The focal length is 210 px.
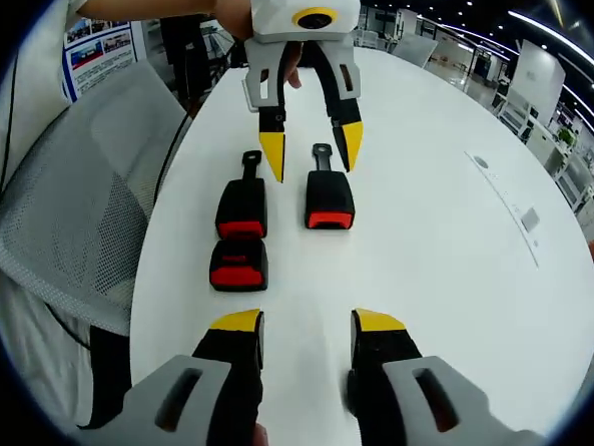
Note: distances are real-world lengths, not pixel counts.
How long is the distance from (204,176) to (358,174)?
220mm

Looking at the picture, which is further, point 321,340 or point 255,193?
point 255,193

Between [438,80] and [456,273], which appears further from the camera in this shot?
[438,80]

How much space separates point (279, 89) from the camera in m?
0.152

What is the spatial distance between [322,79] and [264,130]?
7.2 centimetres

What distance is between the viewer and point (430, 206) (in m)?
0.254

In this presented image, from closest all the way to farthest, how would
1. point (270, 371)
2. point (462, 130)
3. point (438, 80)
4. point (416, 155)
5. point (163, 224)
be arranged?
point (270, 371)
point (163, 224)
point (416, 155)
point (462, 130)
point (438, 80)

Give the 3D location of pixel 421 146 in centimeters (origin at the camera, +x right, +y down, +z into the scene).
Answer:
(24.0, -14.7, 34.2)

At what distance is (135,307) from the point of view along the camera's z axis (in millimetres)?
167

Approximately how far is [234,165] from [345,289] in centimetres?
22.6

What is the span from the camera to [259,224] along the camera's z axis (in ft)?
0.648

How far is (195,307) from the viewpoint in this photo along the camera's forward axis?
176mm

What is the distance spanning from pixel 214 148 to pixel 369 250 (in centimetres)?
28.6

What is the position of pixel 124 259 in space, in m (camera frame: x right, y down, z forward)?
(-0.216, 0.045, 0.199)

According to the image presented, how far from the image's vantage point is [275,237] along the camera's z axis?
0.225m

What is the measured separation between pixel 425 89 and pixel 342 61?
30.28 inches

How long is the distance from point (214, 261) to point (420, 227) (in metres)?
0.234

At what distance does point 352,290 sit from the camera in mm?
190

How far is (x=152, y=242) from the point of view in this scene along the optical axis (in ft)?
0.712

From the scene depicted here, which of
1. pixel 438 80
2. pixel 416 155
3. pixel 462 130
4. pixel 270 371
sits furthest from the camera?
pixel 438 80

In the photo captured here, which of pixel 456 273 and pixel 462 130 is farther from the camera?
pixel 462 130

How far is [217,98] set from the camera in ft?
1.544

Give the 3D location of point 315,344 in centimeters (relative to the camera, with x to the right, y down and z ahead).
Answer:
(1.5, 10.3, 16.0)
